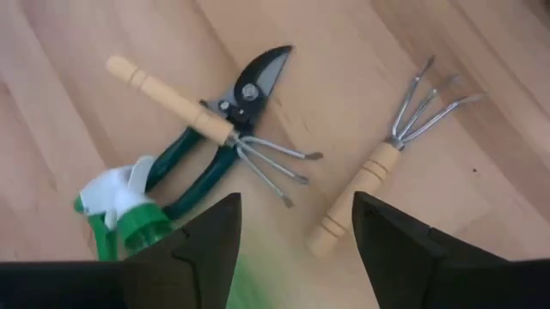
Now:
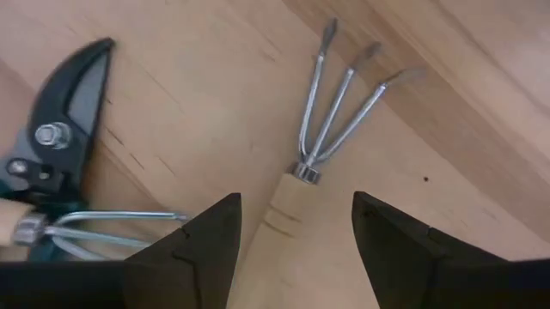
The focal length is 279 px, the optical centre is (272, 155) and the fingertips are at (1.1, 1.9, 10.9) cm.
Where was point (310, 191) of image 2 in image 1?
[398, 156]
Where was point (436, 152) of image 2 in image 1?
[484, 154]
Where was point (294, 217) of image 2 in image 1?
[385, 167]
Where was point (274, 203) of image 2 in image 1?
[372, 158]
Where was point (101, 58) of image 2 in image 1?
[282, 56]
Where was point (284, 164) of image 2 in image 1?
[381, 137]
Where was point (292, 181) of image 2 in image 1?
[387, 147]
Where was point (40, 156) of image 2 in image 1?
[237, 102]
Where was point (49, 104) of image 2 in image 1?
[248, 74]
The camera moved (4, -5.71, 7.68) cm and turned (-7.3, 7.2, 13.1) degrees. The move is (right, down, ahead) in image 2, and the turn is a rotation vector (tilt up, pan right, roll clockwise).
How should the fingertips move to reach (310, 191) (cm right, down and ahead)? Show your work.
Match in image 1: (398, 156)
Lens distortion: small
With the camera's turn undone = (398, 156) rotated by (7.3, -7.2, -13.1) degrees = (353, 97)
Shift in y = 97 - 191 = -94 px
Pixels from centre = 97 - 155 = -58 px
Depth = (focal length * move down - pixels from centre * move ahead) / shift = (279 * (-5.71) - (-58) * 7.68) / (-94) = (-1593.09 - (-445.44)) / (-94) = -1147.65 / (-94) = 12.2 cm
Right of the camera = (x - centre x) * depth / focal length = (310 - 272) * 12.2 / 279 = 1.7 cm
Down from the camera = (y - centre y) * depth / focal length = (191 - 155) * 12.2 / 279 = 1.6 cm
Offset = (right, down, depth) - fingertips = (1.7, 1.6, 12.2) - (1.1, 1.9, 10.9) = (0.6, -0.3, 1.3) cm
If I closed now, would that point be between the fingertips? maybe
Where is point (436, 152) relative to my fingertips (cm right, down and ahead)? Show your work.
Match in image 1: (484, 154)
Lens distortion: small
With the camera's turn undone = (484, 154) rotated by (7.3, -7.2, -13.1) degrees = (428, 79)
Shift in y = 79 - 152 = -73 px
Pixels from centre = 79 - 155 = -76 px
Depth = (focal length * move down - pixels from centre * move ahead) / shift = (279 * (-5.71) - (-76) * 7.68) / (-73) = (-1593.09 - (-583.68)) / (-73) = -1009.41 / (-73) = 13.8 cm
Right of the camera = (x - centre x) * depth / focal length = (436 - 272) * 13.8 / 279 = 8.1 cm
Down from the camera = (y - centre y) * depth / focal length = (152 - 155) * 13.8 / 279 = -0.1 cm
Offset = (right, down, depth) - fingertips = (8.1, -0.1, 13.8) - (1.1, 1.9, 10.9) = (7.0, -2.0, 2.9) cm
If I closed now, would that point be between the fingertips? no
